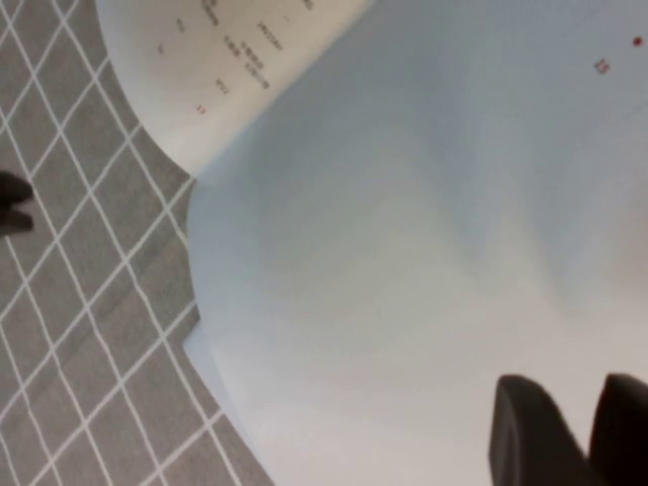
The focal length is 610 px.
Question: Where along the depth axis is the spot at pixel x=544, y=426, counting from the camera?
Answer: 0.095 m

Question: Where along the depth axis is the spot at pixel x=176, y=389, counting from the camera?
Answer: 0.291 m

Question: Where along the depth axis is the spot at pixel x=646, y=342, counting from the camera?
Answer: 0.162 m

Question: Where along the depth axis is the spot at pixel x=141, y=325, counting from the camera?
Answer: 0.307 m

Question: Where along the depth axis is the spot at pixel x=49, y=109, counting from the camera?
Answer: 0.361 m

